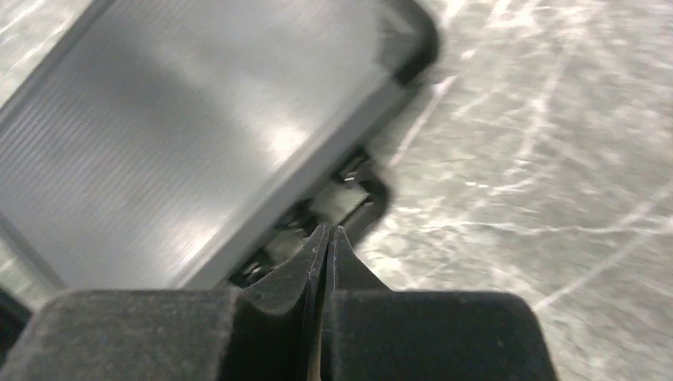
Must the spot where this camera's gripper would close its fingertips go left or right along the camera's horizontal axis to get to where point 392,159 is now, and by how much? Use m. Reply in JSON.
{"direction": "right", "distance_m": 0.052}

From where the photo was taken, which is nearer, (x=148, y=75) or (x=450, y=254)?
(x=148, y=75)

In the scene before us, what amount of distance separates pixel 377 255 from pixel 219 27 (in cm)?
22.5

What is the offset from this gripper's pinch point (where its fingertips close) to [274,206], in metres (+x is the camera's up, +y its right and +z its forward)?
(0.007, -0.039, 0.079)

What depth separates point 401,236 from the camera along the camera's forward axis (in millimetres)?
319

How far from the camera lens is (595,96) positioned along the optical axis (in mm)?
300

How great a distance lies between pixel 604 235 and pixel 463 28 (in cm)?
22.3

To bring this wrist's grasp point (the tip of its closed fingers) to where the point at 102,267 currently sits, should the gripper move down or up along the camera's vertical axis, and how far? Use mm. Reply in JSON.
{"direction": "down", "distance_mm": 37}

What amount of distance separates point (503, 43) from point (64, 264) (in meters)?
0.40

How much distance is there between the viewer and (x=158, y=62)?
236mm

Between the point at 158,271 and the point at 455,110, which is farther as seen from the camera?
the point at 455,110

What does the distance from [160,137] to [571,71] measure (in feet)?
1.12

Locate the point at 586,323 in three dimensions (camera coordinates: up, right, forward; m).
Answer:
(-0.120, 0.218, 0.305)

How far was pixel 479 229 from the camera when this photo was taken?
0.31 m

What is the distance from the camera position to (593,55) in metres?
0.30

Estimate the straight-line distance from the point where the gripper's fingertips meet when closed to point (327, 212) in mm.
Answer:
176

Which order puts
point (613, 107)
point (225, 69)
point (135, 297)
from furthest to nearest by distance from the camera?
point (613, 107)
point (225, 69)
point (135, 297)

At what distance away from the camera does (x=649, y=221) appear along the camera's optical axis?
29.8cm

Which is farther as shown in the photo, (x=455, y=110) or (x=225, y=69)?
(x=455, y=110)

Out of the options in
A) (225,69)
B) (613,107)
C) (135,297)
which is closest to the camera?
(135,297)

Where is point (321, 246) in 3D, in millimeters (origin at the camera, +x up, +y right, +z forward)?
(-19, -7, 115)

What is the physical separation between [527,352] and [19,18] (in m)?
0.51

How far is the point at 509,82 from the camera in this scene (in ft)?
1.01

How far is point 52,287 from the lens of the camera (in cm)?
24.7

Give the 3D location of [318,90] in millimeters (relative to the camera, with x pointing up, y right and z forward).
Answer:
(64, -16, 224)

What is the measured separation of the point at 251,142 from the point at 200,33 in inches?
3.27

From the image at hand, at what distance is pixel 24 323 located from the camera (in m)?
0.35
